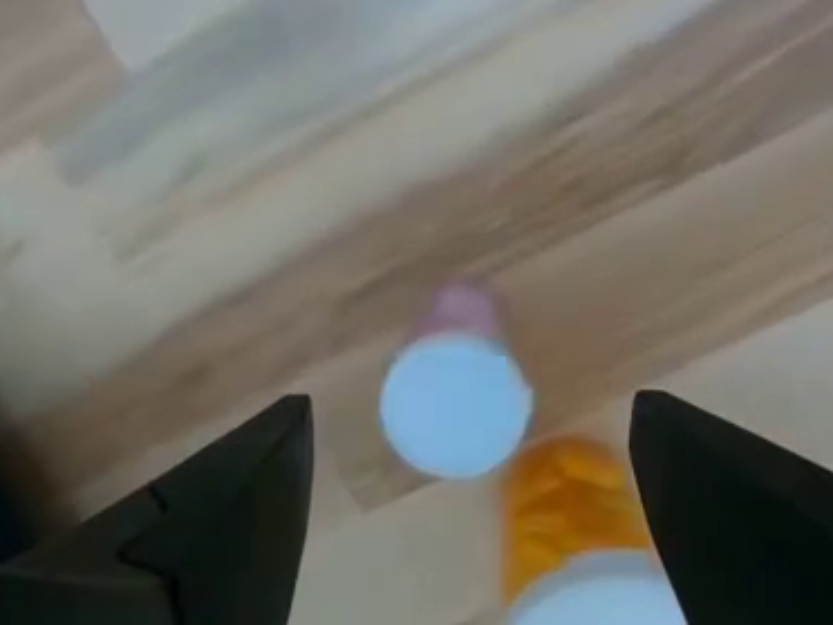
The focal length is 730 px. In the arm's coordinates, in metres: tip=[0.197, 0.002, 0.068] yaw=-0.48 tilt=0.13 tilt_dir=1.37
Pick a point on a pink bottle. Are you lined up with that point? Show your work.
Pink bottle: pixel (453, 404)
Spot straight below the gripper: (467, 381)
Error right in the picture ≈ -0.003 m
Error up in the picture ≈ -0.004 m
Picture right, in the arm's axes = (cos(yaw), sin(yaw)) = (cos(-0.48), sin(-0.48)) = (0.887, -0.462)
Picture up, in the arm's axes = (-sin(yaw), cos(yaw)) = (0.462, 0.887)
Move = error right * picture right + error up * picture up = -0.003 * (0.887, -0.462) + (-0.004) * (0.462, 0.887) = (-0.005, -0.002) m
Goal = tip + move = (0.197, 0.002) + (-0.005, -0.002) = (0.192, 0.000) m
Length of the move = sqrt((-0.005)^2 + (-0.002)^2) = 0.005 m
Lined up (within 0.02 m)? 0.005 < 0.02, so yes
